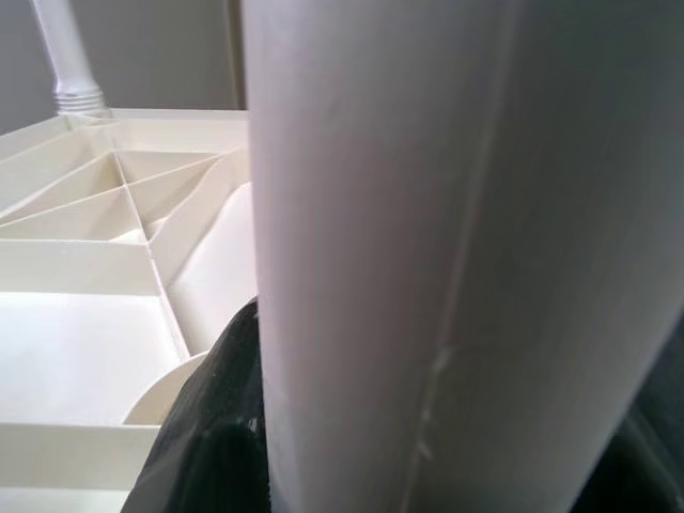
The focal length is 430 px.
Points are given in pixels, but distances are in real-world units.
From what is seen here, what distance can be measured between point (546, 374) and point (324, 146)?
0.041 metres

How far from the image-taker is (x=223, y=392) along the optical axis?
63 millimetres

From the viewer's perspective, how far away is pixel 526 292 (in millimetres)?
52

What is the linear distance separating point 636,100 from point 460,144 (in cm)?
1.9

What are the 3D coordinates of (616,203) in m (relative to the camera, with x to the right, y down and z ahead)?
(0.031, -0.006, 0.048)

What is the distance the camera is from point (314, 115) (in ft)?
0.161

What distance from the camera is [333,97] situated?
4.7 cm

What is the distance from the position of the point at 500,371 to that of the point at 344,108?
3.8cm

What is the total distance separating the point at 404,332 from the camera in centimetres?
5.6

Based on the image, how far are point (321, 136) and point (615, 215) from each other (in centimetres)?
3.5

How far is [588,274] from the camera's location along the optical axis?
0.170 feet

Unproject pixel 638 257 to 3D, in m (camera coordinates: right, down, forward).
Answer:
(0.037, 0.001, 0.052)

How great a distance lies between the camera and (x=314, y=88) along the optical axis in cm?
4.8

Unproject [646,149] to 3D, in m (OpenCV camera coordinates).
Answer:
(0.033, -0.011, 0.046)

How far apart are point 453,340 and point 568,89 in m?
0.032

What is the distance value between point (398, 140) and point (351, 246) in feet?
0.046

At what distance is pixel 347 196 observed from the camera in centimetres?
5.0

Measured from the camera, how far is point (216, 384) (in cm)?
6.5
